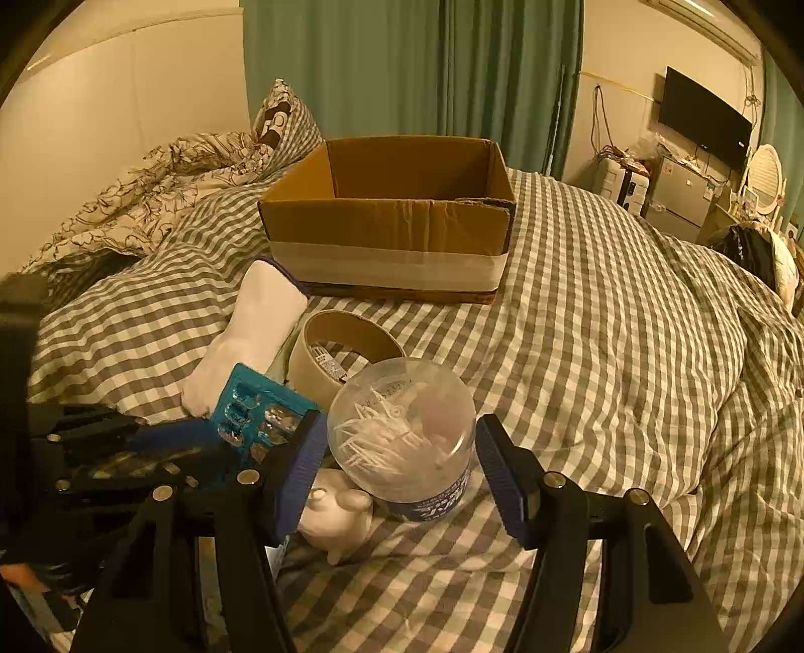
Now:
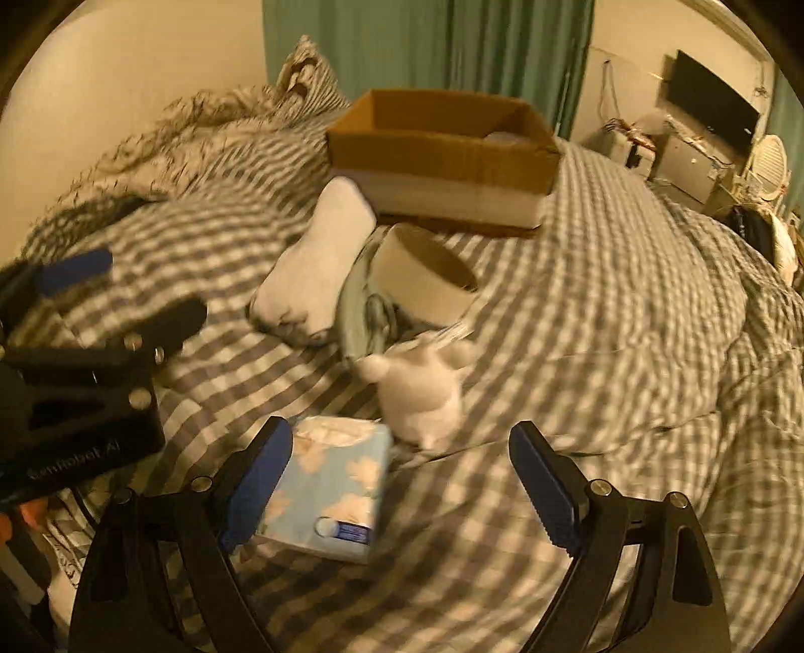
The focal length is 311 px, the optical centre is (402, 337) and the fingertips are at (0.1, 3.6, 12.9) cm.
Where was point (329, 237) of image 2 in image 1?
[246, 331]
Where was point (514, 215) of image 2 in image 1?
[465, 280]
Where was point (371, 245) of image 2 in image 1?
[294, 334]
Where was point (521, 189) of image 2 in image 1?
[468, 252]
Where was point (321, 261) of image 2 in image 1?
[238, 358]
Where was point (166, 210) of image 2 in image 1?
[117, 288]
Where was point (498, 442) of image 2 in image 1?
[401, 557]
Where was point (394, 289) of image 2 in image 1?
[306, 390]
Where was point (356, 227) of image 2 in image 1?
[277, 316]
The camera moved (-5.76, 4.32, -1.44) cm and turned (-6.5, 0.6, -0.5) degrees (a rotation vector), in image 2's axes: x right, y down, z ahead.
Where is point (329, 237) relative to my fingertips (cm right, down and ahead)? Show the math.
Same point in image 1: (246, 331)
Lens distortion: too large to triangulate
Depth ≈ 21.1 cm
Right of the camera ≈ -5.2 cm
Down from the camera ≈ -7.2 cm
From the fingertips = (right, down, depth) − fingertips = (-5.2, -7.2, 21.1) − (0.1, 3.6, 12.9) = (-5.3, -10.8, 8.2) cm
Between the fingers? no
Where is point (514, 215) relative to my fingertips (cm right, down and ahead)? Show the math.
Same point in image 1: (465, 280)
Lens distortion: too large to triangulate
Depth ≈ 27.9 cm
Right of the camera ≈ 11.3 cm
Down from the camera ≈ -12.2 cm
From the fingertips = (right, down, depth) − fingertips = (11.3, -12.2, 27.9) − (0.1, 3.6, 12.9) = (11.2, -15.8, 15.0) cm
Between the fingers? no
